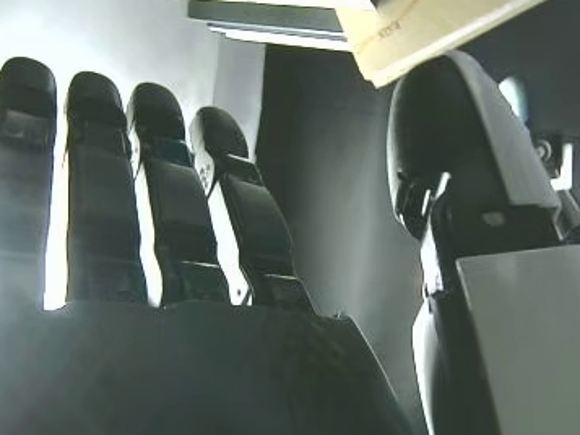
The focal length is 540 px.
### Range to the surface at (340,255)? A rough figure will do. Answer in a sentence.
The surface at (340,255) sits 852mm from the camera.

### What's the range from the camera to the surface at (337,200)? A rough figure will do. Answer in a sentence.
The surface at (337,200) appears at a camera distance of 854mm.

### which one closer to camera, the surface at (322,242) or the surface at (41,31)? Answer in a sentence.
Of the surface at (322,242) and the surface at (41,31), the shallower in depth is the surface at (41,31).

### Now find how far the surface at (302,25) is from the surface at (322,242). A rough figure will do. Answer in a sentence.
The distance from the surface at (322,242) to the surface at (302,25) is 445mm.

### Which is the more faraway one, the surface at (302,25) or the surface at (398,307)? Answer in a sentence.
Depth comparison of the surface at (302,25) and the surface at (398,307): the farther is the surface at (398,307).

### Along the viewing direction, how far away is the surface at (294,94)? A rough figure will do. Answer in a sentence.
The distance from the camera to the surface at (294,94) is 863mm.

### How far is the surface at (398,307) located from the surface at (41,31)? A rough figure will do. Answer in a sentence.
Taking depth into account, the surface at (398,307) and the surface at (41,31) are 603mm apart.

